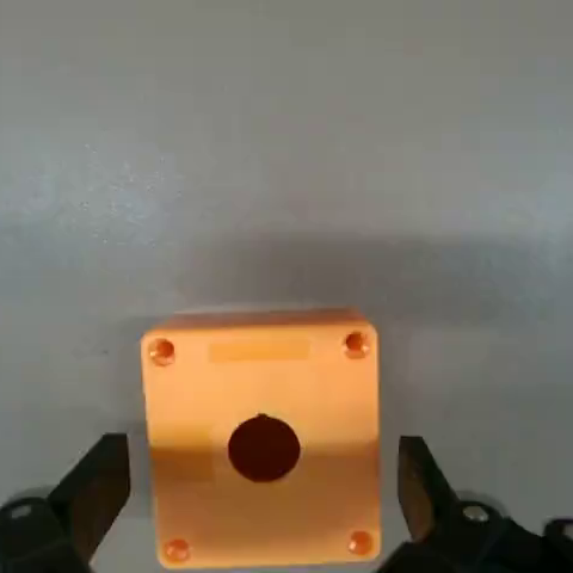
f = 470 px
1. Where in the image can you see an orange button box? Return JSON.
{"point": [262, 394]}
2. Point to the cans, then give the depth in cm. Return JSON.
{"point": null, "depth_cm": null}
